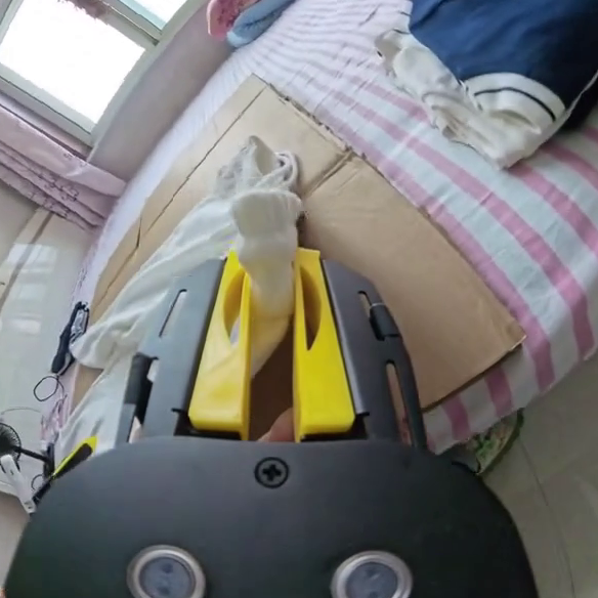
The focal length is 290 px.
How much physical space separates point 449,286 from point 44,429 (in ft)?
7.428

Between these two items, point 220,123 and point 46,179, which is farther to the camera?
point 46,179

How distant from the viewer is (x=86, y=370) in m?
1.032

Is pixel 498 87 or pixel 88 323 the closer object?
pixel 498 87

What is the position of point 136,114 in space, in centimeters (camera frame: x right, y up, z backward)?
(-155.3, 174.2, -211.5)

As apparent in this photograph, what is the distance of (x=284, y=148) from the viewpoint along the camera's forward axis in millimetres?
554

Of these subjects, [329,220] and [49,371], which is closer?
[329,220]

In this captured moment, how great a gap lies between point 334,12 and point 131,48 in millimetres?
2543

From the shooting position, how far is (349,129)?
0.478 m

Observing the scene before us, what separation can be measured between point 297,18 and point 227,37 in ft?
2.893

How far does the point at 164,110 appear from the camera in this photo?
217.0 centimetres

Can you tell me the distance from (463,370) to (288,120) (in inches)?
24.39

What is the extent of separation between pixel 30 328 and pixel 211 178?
222.1 cm

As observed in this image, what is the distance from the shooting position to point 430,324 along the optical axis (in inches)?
10.93

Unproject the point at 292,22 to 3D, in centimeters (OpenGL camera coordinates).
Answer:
(0.6, 149.4, -111.4)

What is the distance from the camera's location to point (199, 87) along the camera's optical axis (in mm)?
2106

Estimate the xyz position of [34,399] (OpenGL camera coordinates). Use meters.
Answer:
(-1.898, -0.845, -1.513)

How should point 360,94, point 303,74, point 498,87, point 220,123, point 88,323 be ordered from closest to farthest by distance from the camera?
point 498,87 < point 360,94 < point 303,74 < point 220,123 < point 88,323

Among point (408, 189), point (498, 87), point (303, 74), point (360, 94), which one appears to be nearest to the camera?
point (498, 87)

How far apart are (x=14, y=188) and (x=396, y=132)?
148.94 inches

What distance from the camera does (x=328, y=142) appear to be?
45.3cm

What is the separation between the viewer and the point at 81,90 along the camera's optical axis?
200.6 cm

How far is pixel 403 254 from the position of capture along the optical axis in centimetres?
31.3
